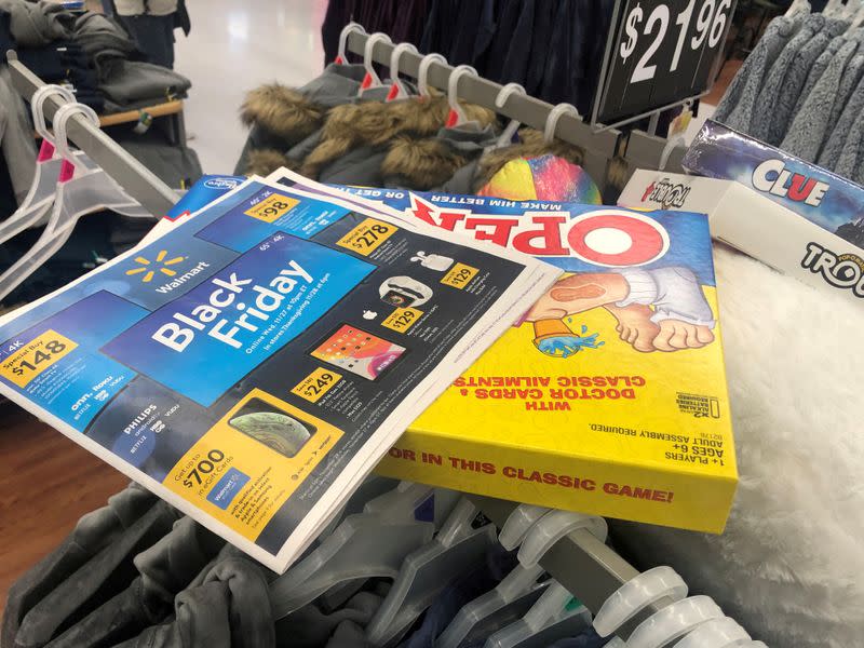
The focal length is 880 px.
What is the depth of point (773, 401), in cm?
61.1
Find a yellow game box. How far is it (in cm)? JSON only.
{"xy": [586, 370], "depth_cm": 60.9}
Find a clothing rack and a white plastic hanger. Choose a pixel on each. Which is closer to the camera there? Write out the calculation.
Clothing rack: at (534, 116), depth ≈ 123.5 cm
White plastic hanger: at (638, 597), depth ≈ 56.0 cm
Comparison: 56.0 < 123.5
Answer: white plastic hanger
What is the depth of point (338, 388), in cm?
61.5
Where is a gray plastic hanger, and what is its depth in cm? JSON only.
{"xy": [363, 545], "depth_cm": 72.3}
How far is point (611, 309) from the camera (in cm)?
66.3
